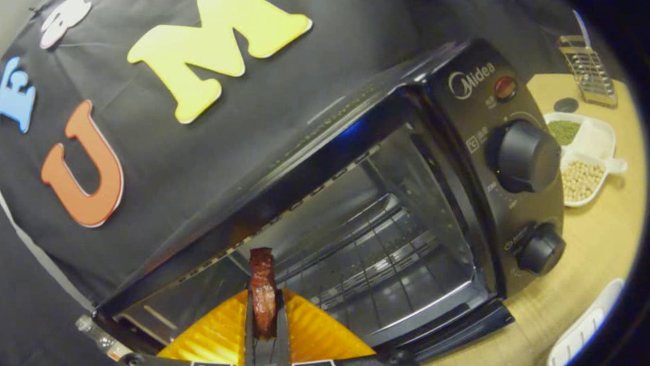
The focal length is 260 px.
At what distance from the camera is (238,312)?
10.4 centimetres

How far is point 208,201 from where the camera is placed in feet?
1.48

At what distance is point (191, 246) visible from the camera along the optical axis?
103 millimetres

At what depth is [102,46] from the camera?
1.212 feet

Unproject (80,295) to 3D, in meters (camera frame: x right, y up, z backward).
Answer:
(-0.718, -0.406, -0.435)

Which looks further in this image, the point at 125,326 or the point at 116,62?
the point at 116,62

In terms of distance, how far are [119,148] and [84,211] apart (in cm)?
22.0

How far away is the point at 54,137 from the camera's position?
380 millimetres

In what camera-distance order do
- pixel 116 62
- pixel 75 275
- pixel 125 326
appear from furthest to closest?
pixel 75 275 → pixel 116 62 → pixel 125 326

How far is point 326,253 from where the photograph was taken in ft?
1.03

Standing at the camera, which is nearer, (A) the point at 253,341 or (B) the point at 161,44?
(A) the point at 253,341

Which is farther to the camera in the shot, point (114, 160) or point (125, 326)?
point (114, 160)

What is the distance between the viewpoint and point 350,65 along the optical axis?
0.43m

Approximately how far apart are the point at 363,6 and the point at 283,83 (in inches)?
10.78

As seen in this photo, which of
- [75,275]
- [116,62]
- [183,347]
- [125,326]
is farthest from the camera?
[75,275]

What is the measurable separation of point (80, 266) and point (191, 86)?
63.8 cm

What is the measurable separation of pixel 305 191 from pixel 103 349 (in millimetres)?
442

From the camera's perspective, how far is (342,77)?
1.427 ft

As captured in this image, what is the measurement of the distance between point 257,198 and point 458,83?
9.8cm

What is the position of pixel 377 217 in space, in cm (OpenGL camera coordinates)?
(6.7, -4.7, -31.3)

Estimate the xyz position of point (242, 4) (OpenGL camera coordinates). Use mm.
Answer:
(-144, 446, -403)

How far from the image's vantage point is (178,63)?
414mm

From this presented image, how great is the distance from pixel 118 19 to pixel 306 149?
2.432 feet
